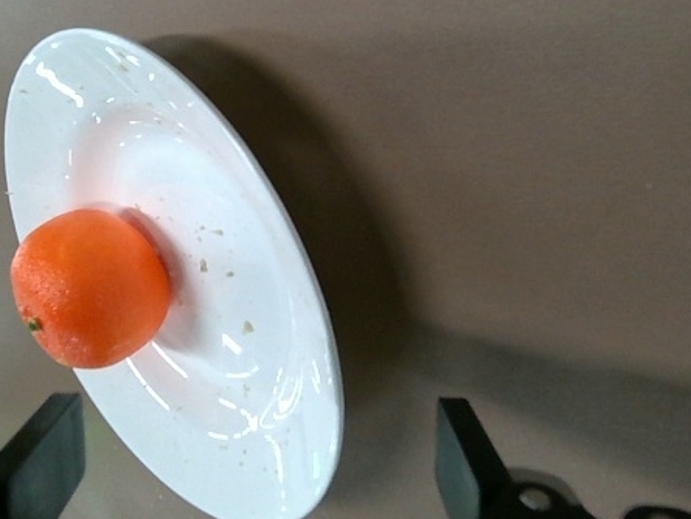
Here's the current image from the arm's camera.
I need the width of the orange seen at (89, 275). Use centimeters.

roughly 6.7 centimeters

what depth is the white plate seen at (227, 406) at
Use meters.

About 0.286 meters from the camera.

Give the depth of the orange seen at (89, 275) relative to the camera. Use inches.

I'd estimate 10.3 inches.

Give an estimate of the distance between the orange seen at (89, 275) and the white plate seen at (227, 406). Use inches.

3.6 inches

